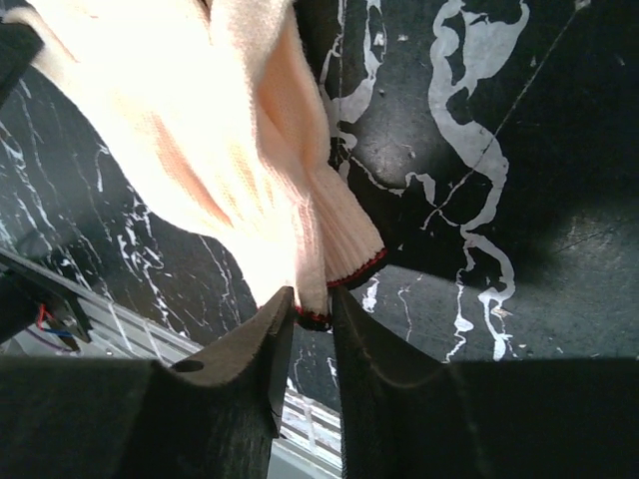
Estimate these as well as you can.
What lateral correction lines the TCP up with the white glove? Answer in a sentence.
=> Compared with the fingertips, the white glove sits off to the side by 4.3 cm to the left.
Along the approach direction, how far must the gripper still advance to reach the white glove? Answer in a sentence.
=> Counting only the direction the gripper points, the white glove is ahead of the jaw tips by 4.6 cm.
